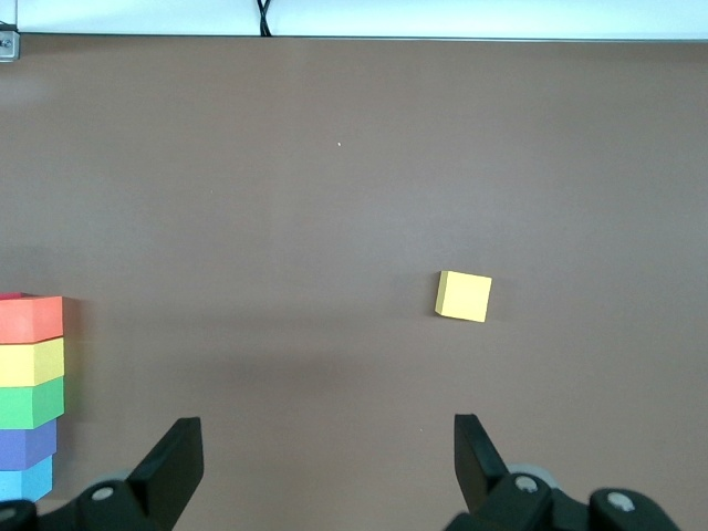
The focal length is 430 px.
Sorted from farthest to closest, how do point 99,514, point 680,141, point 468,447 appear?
point 680,141 → point 468,447 → point 99,514

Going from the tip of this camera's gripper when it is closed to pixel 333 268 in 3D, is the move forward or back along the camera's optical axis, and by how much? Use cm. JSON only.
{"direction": "forward", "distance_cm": 48.8}

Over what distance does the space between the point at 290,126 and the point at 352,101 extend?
0.102 m

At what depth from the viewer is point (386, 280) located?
65.0 cm

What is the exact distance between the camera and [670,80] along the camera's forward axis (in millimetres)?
630

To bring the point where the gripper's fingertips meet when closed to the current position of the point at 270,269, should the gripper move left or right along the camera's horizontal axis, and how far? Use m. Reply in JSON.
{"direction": "left", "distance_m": 0.121}

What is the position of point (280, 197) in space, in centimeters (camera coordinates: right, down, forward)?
(-11.6, -10.6, 65.4)

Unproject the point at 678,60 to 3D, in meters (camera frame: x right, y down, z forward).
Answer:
(0.477, -0.307, 0.629)

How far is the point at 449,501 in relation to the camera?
0.649m

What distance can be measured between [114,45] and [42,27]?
0.112m

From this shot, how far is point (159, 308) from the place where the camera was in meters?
0.662

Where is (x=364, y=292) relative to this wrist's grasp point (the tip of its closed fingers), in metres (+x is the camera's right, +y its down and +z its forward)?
(0.023, -0.021, 0.487)

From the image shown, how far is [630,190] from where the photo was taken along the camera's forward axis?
2.080ft

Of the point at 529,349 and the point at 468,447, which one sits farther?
the point at 529,349

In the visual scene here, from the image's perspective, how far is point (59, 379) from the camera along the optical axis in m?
0.658

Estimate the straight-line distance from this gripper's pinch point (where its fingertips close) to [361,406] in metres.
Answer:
0.512

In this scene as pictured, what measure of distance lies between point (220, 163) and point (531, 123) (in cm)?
47.5

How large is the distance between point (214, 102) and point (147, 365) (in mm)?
421

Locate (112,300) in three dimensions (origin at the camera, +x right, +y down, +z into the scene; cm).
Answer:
(-38.2, 5.2, 66.5)

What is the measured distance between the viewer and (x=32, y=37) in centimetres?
66.3

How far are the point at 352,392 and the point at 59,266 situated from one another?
50.0 cm

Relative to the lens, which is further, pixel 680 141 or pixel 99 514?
pixel 680 141

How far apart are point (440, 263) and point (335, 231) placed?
0.544ft

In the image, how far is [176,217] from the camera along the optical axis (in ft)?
2.164

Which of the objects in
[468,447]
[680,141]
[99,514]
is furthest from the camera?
[680,141]

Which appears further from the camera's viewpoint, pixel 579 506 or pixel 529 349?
pixel 529 349

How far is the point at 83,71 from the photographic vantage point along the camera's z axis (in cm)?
66.1
